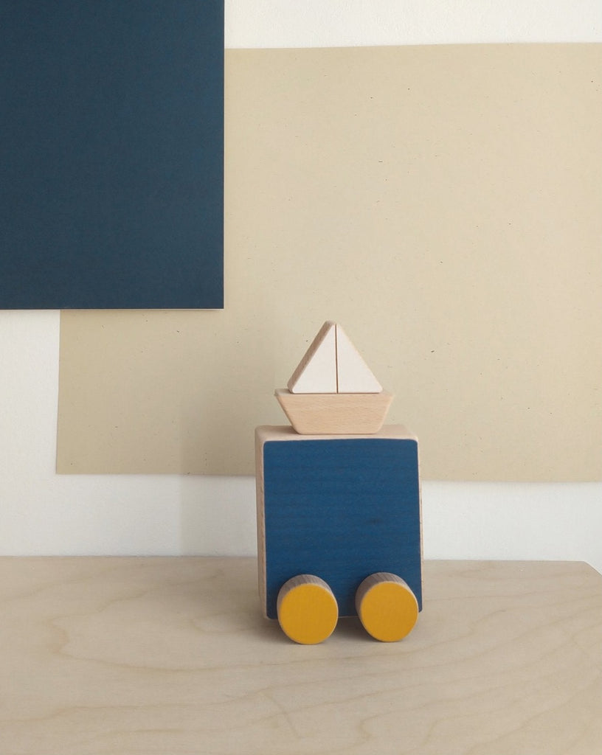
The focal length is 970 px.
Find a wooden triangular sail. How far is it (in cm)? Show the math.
Pixel: (333, 366)
Edge pixels: (301, 360), (379, 383)
Span in pixels = √((379 - 301)² + (383 - 360)²) = 81 px
True span ≈ 4.8 cm
Depth = focal length · true span / span in pixels = 970 · 4.8 / 81 = 57.5 cm
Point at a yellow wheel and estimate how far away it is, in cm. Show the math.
Pixel: (307, 609)
Edge pixels: (299, 574), (314, 644)
Span in pixels = √((314 - 299)² + (644 - 574)²) = 72 px
True span ≈ 4.0 cm
Depth = focal length · true span / span in pixels = 970 · 4.0 / 72 = 53.9 cm
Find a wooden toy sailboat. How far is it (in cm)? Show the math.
Pixel: (333, 389)
Edge pixels: (312, 341), (355, 433)
Span in pixels = √((355 - 312)² + (433 - 341)²) = 102 px
True span ≈ 6.0 cm
Depth = focal length · true span / span in pixels = 970 · 6.0 / 102 = 57.1 cm
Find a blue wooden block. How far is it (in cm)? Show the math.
Pixel: (338, 511)
Edge pixels: (257, 522), (419, 499)
Span in pixels = √((419 - 257)² + (522 - 499)²) = 164 px
True span ≈ 9.5 cm
Depth = focal length · true span / span in pixels = 970 · 9.5 / 164 = 56.2 cm
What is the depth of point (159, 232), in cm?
67.8
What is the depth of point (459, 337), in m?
0.682
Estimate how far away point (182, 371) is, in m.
0.687
